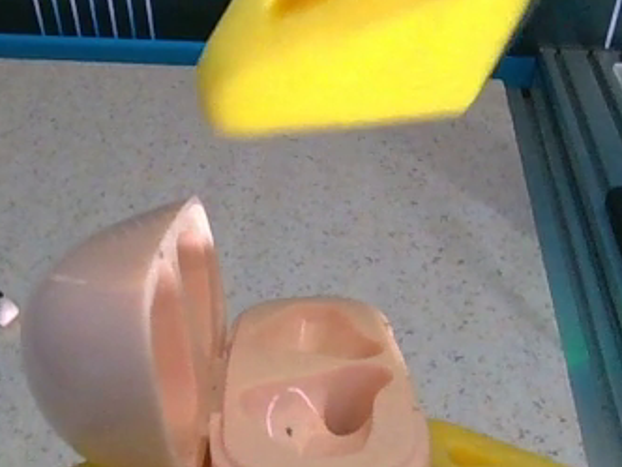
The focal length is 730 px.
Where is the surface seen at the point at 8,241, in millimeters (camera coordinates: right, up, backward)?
(-197, -5, -475)

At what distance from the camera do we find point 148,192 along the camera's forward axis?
51.0cm

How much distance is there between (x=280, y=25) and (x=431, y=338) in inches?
14.11

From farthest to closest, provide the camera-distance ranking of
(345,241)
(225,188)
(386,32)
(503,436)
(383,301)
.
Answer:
(225,188) > (345,241) > (383,301) > (503,436) > (386,32)

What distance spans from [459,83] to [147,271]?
45 mm

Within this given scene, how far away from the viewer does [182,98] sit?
603 millimetres

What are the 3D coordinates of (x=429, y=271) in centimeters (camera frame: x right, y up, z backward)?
(7.3, -2.3, -45.2)

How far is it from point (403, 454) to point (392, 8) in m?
0.04

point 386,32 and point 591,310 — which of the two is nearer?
point 386,32

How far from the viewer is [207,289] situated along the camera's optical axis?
0.08 metres

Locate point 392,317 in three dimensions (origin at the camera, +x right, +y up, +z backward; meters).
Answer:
(0.047, -0.048, -0.424)

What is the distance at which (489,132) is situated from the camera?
0.56 metres

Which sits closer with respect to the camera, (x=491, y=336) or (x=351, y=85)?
(x=351, y=85)

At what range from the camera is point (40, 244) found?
0.47 metres

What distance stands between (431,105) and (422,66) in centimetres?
1.1

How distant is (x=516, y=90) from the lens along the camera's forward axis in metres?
0.64

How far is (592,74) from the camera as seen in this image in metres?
0.62

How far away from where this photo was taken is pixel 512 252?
0.47 m

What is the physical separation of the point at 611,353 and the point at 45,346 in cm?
40.9

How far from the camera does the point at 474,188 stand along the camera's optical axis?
20.14 inches

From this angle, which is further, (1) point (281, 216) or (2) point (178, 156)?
(2) point (178, 156)

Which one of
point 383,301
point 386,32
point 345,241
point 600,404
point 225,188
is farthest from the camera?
point 225,188

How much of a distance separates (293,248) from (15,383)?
0.588 feet
